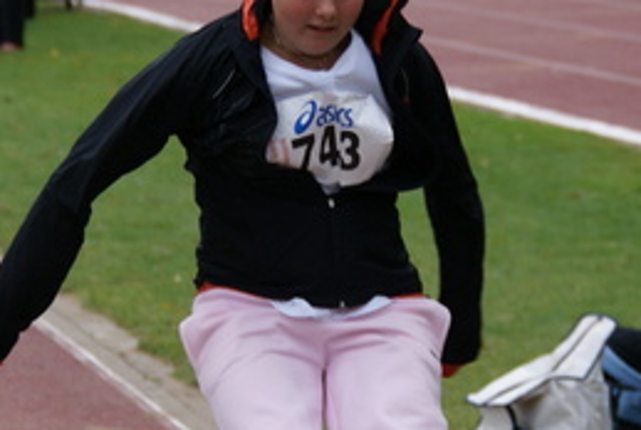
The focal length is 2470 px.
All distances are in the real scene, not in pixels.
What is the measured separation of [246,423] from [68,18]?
21.7 meters

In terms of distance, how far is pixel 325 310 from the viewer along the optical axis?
5.08 meters

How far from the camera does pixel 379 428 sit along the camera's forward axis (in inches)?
194

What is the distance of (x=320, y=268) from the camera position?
5.05 metres

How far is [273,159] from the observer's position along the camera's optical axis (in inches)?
197

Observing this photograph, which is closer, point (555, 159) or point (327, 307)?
point (327, 307)

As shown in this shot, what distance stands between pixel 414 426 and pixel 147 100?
0.85m

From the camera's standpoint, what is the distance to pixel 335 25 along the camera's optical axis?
4.90m

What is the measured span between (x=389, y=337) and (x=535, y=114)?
46.8 ft

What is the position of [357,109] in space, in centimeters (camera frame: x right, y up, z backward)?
(8, 21, -503)

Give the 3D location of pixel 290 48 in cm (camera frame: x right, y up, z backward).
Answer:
(-6, 34, -504)

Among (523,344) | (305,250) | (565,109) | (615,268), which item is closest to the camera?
(305,250)

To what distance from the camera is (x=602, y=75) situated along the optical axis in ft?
71.9

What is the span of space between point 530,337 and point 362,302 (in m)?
5.78

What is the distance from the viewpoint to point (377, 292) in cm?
512

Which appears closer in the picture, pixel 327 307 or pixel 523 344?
pixel 327 307

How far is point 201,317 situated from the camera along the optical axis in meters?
5.12

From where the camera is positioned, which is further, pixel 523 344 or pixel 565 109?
pixel 565 109

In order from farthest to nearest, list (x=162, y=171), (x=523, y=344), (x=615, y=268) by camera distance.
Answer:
(x=162, y=171) → (x=615, y=268) → (x=523, y=344)

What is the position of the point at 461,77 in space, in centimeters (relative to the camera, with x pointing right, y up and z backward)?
(124, 120, -2179)

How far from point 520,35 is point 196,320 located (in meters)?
20.3

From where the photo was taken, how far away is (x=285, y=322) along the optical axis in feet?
16.6

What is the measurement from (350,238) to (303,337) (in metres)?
0.23
